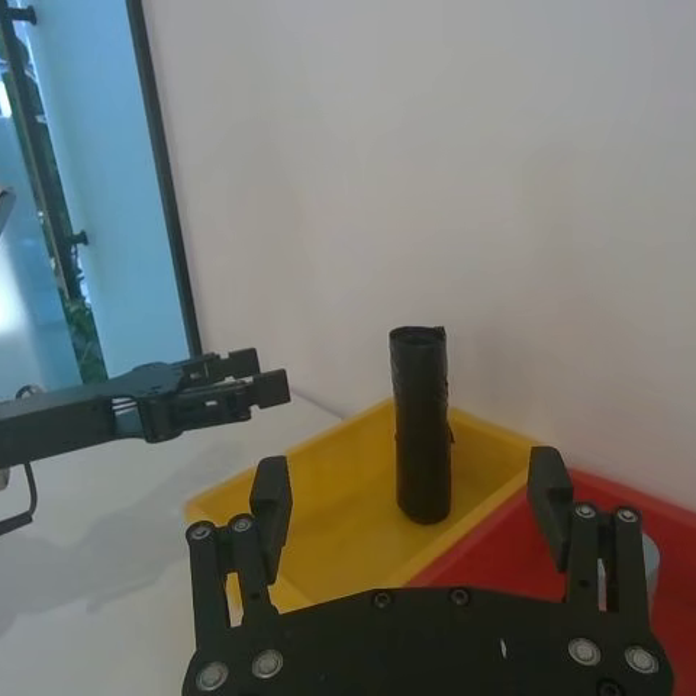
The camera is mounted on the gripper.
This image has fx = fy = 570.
1. Guess the length of the roll at pixel [421, 425]. No need to be exact.
~162mm
2. Is the roll at pixel [421, 425] more than 20mm in width? Yes or no?
yes
